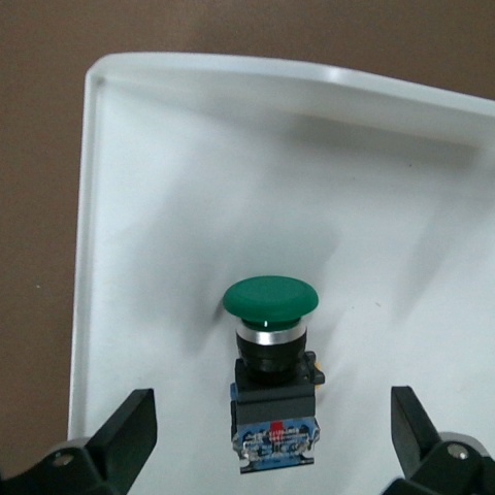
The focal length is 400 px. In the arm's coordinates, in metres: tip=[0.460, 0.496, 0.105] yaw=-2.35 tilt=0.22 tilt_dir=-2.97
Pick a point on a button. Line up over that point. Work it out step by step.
Button: pixel (270, 371)
Going straight down, the gripper lands at: (273, 394)
Gap right in the image ≈ -0.001 m
Gap up in the image ≈ 0.011 m
Image right, in the arm's axes = (cos(yaw), sin(yaw)) = (cos(-2.35), sin(-2.35)) = (-0.703, -0.711)
Image up, in the arm's axes = (-sin(yaw), cos(yaw)) = (0.711, -0.703)
Move = gap right × image right + gap up × image up = -0.001 × (-0.703, -0.711) + 0.011 × (0.711, -0.703) = (0.009, -0.007) m
Goal = tip + move = (0.460, 0.496) + (0.009, -0.007) = (0.469, 0.489) m
Distance to move = √(0.009² + (-0.007)²) = 0.011 m
Lined up before the move (within 0.02 m)? 0.011 < 0.02, so yes
